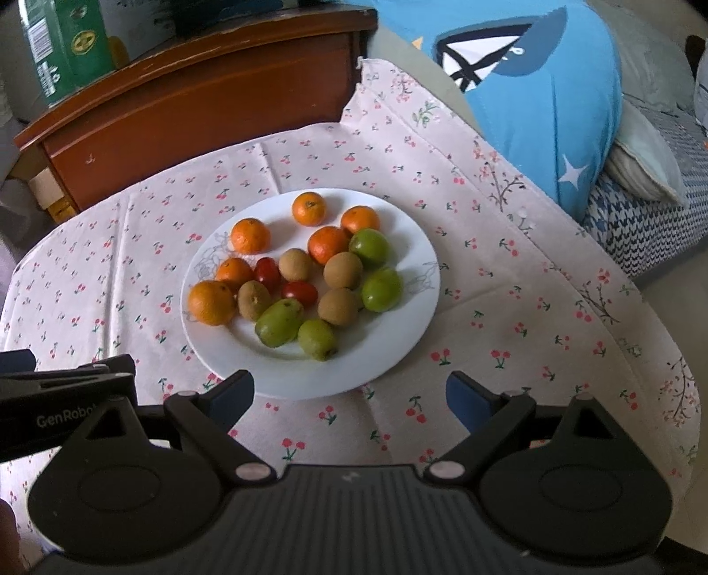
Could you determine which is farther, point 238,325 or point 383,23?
point 383,23

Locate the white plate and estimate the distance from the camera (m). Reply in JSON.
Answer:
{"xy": [412, 248], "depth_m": 0.265}

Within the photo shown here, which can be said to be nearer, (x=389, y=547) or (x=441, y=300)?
(x=389, y=547)

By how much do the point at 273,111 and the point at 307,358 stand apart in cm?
33.7

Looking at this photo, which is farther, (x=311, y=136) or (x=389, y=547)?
(x=311, y=136)

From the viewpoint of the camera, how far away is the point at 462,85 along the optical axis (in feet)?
0.695

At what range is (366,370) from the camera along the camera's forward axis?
204mm

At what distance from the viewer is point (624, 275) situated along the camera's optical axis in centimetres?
16.8

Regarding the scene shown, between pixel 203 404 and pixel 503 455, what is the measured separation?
8.5 centimetres

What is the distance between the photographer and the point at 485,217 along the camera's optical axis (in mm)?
256

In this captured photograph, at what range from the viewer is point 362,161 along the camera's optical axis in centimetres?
36.2

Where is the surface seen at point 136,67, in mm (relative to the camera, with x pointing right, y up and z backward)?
(-240, 260, -244)

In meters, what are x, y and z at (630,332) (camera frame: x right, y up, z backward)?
(0.207, -0.026, -0.175)

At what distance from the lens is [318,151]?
0.379 metres

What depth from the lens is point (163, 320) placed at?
25.1 cm

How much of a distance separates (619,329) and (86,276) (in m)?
0.514

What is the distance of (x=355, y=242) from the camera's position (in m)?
0.245

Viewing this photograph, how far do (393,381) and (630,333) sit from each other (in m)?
0.184
